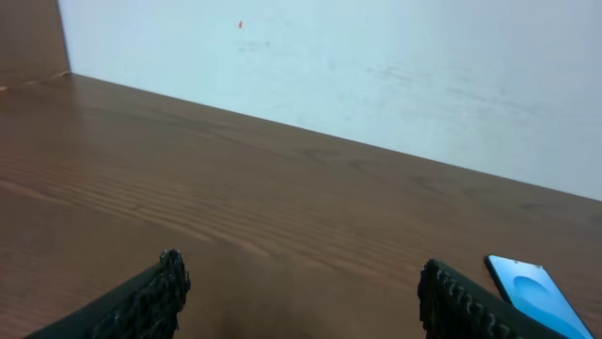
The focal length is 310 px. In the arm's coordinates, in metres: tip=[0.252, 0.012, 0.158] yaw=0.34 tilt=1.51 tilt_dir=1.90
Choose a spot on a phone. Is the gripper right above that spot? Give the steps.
Phone: pixel (528, 287)
Spot straight below the gripper: below the image
Offset right in the image ≈ 0.292 m
Offset up in the image ≈ 0.168 m
Image right, in the arm's axes = (cos(yaw), sin(yaw)) = (cos(0.34), sin(0.34)) = (0.943, 0.333)
Image up, in the arm's axes = (-sin(yaw), cos(yaw)) = (-0.333, 0.943)
Move = offset right × image right + offset up × image up = 0.292 × (0.943, 0.333) + 0.168 × (-0.333, 0.943) = (0.219, 0.256) m
New position = tip + move = (0.252, 0.012) + (0.219, 0.256) = (0.471, 0.268) m
Distance to move = √(0.219² + 0.256²) = 0.337 m
Lined up (within 0.02 m)? 0.337 ≥ 0.02, so no
